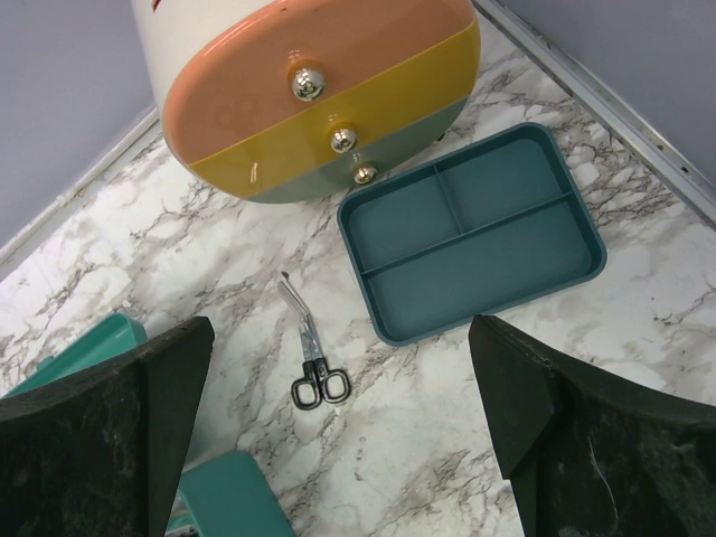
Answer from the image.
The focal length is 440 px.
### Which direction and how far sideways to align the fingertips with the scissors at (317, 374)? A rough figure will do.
left by 4 cm

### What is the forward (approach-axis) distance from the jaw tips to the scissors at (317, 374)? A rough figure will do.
12 cm

